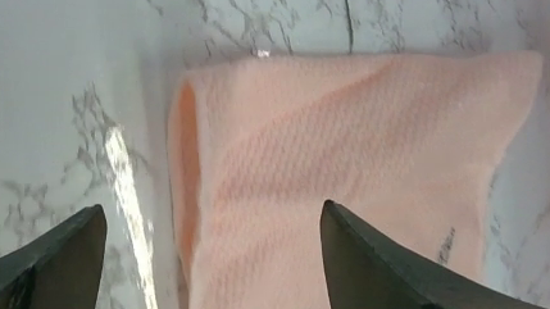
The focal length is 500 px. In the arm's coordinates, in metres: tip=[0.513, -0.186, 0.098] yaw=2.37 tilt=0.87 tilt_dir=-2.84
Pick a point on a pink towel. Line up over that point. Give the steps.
Pink towel: at (401, 139)
Going straight down, the gripper lands at: (115, 171)
Error right in the image ≈ 0.160 m
Error up in the image ≈ 0.008 m
Image right, in the arm's axes = (cos(yaw), sin(yaw)) = (cos(2.37), sin(2.37)) = (-0.717, 0.697)
Image up, in the arm's axes = (-sin(yaw), cos(yaw)) = (-0.697, -0.717)
Move = error right × image right + error up × image up = 0.160 × (-0.717, 0.697) + 0.008 × (-0.697, -0.717) = (-0.120, 0.106) m
New position = tip + move = (0.513, -0.186) + (-0.120, 0.106) = (0.393, -0.080) m
Length of the move = √((-0.120)² + 0.106²) = 0.160 m
Lined up before the move (within 0.02 m)? 0.160 ≥ 0.02, so no
